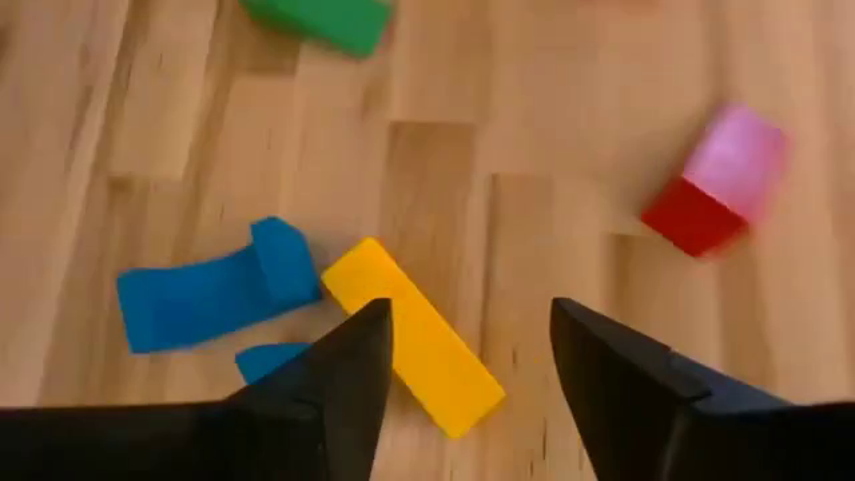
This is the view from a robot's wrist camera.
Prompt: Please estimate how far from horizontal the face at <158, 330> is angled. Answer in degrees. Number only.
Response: 65

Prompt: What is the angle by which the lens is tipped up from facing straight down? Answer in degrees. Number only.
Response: 12

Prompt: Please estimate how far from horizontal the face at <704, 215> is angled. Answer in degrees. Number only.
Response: 68

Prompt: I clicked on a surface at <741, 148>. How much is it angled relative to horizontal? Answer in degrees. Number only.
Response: 20

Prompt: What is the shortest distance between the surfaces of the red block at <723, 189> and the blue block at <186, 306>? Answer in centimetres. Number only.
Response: 12.5

